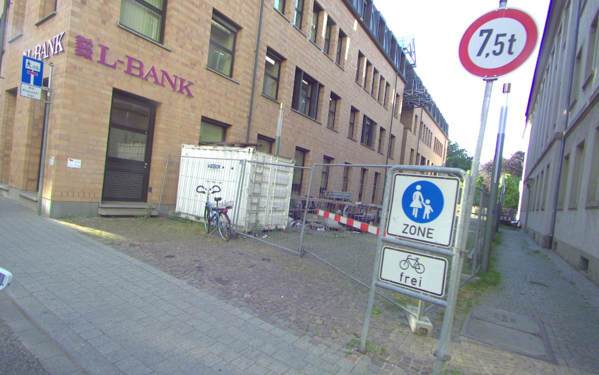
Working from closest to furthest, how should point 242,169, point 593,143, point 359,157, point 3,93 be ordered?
point 242,169 → point 593,143 → point 3,93 → point 359,157

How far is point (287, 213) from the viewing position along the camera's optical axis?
1049cm

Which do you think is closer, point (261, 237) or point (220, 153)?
point (261, 237)

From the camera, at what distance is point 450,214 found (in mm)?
2631

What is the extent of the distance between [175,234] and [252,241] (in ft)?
6.32

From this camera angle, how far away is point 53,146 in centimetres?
790

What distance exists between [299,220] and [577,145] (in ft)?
36.0

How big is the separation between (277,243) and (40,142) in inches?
318

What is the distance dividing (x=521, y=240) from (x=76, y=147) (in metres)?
22.4

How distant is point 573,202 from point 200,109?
45.3 feet

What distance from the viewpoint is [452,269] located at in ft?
25.2

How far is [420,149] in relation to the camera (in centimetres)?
3823

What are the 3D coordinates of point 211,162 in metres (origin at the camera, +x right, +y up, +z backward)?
(-2.71, 0.96, -9.31)

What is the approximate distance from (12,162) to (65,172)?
3.95 metres

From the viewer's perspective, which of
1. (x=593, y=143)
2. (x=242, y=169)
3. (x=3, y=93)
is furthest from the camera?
(x=3, y=93)

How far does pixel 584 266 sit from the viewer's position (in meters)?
8.74

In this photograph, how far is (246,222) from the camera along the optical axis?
28.5 ft

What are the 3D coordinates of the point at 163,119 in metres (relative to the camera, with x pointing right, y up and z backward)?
(-4.43, 2.37, -9.93)

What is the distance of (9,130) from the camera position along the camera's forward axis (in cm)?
1111

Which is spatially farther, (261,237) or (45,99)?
(45,99)

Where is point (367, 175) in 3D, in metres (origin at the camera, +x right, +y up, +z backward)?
(5.42, 1.61, -24.89)

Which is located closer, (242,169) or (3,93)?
(242,169)

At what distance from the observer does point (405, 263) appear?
7.34 metres
